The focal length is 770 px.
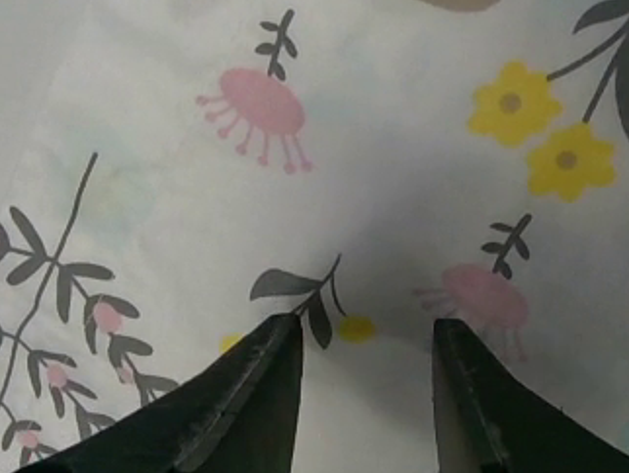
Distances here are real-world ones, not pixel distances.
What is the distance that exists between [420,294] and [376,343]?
0.58 inches

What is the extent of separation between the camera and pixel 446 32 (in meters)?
0.132

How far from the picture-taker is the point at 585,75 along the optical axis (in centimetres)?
12.6

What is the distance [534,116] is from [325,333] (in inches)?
2.39

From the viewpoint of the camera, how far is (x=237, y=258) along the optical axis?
0.519 feet

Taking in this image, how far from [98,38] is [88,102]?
13mm

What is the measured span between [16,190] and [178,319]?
1.77 inches

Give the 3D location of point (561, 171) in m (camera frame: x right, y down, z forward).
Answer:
(0.044, -0.012, 0.131)

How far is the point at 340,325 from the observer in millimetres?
155

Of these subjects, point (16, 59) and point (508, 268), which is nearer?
point (508, 268)

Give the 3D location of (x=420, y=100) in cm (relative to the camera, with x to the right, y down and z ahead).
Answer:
(1.9, -2.4, 13.6)

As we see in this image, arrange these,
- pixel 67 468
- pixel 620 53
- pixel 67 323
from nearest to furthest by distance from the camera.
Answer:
pixel 67 468 → pixel 620 53 → pixel 67 323

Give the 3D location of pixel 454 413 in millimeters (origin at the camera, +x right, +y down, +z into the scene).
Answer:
(20, 25, 105)

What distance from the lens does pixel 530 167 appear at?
0.133 metres

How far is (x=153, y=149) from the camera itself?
0.491 ft

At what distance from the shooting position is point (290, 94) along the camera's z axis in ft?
0.472

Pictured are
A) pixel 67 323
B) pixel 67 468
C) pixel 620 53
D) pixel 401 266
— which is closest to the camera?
pixel 67 468

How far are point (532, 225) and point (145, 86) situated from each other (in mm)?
77

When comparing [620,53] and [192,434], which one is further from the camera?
[620,53]

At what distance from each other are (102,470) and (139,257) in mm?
84

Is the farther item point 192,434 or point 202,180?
point 202,180

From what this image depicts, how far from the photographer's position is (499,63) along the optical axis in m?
0.130

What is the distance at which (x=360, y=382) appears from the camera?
158mm
